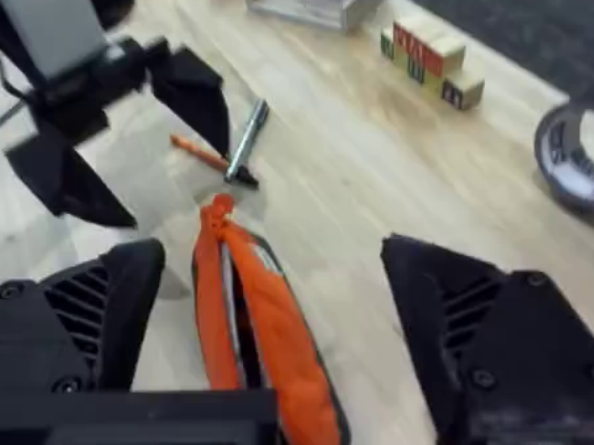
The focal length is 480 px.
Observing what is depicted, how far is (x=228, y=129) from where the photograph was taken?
0.405m

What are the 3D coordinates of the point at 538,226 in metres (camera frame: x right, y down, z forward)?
(0.217, 0.003, 0.446)

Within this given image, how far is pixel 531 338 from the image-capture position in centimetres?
12.2

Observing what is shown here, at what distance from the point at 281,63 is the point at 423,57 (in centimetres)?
19.1

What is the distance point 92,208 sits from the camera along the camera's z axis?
34.7 centimetres

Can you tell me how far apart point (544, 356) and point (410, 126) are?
1.479 feet

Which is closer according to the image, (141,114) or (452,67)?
(452,67)

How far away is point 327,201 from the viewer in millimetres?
494

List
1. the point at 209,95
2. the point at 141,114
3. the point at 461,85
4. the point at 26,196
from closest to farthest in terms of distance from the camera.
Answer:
1. the point at 209,95
2. the point at 461,85
3. the point at 26,196
4. the point at 141,114

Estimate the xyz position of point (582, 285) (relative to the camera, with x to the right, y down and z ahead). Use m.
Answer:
(0.234, 0.052, 0.408)

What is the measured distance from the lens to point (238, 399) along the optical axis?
0.323ft

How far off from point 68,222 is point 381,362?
0.368m

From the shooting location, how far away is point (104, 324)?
135 millimetres

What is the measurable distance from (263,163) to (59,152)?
24.0cm

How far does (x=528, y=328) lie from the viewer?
12.5cm

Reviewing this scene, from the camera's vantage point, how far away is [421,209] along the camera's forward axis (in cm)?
47.3

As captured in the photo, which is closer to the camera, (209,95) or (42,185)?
(42,185)

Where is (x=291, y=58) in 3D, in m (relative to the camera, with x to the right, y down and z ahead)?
(-0.008, -0.223, 0.646)

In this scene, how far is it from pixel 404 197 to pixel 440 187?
0.125ft

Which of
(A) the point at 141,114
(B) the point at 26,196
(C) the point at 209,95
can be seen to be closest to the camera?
(C) the point at 209,95

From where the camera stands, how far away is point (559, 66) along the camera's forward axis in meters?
1.982
